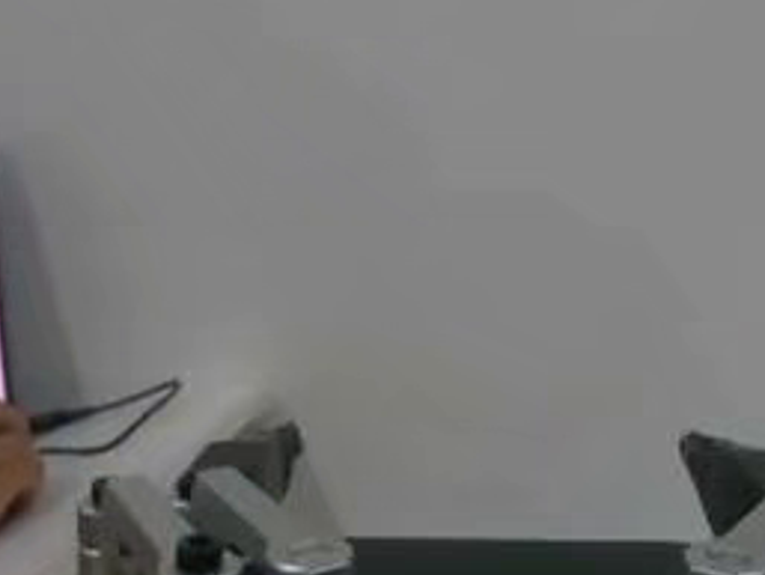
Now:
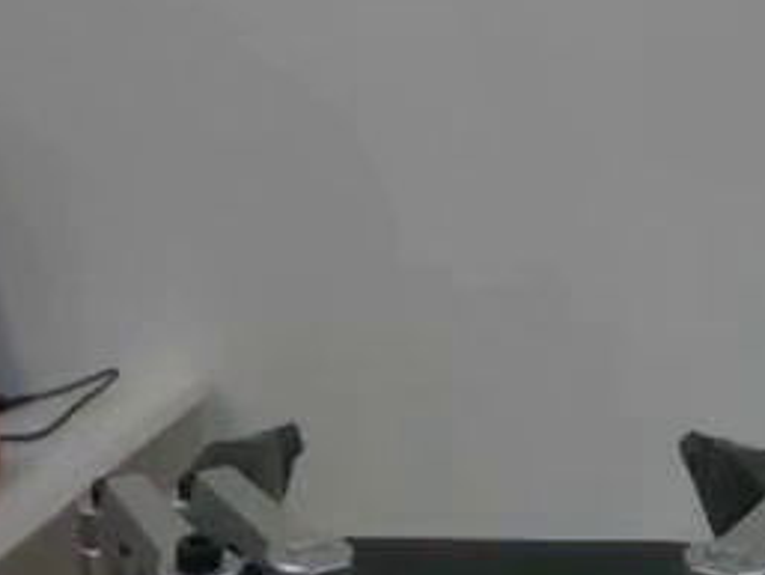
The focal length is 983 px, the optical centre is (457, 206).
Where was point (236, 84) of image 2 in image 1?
[291, 94]
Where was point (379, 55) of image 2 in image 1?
[433, 61]
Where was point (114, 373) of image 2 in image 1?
[177, 384]
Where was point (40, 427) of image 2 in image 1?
[105, 440]
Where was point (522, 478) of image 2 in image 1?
[585, 483]
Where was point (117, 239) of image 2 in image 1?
[175, 251]
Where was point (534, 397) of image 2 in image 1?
[596, 402]
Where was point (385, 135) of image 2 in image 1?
[441, 141]
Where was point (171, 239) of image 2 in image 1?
[228, 250]
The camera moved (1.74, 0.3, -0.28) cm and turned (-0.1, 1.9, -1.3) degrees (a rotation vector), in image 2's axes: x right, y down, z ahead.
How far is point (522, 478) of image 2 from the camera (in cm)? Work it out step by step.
Match in image 1: (585, 483)
Lens distortion: small
With the camera's turn undone = (585, 483) rotated by (0.1, -1.9, 1.3) degrees = (546, 483)
Disparity in x = 546 − 522 = 24 px
Pixels from centre = 546 − 457 = 89 px
Depth = (focal length × move right − pixels from centre × move ahead) ÷ disparity = (983 × 1.74 − 89 × (-0.28)) ÷ 24 = (1710.42 − (-24.92)) ÷ 24 = 1735.34 ÷ 24 = 72.3 cm
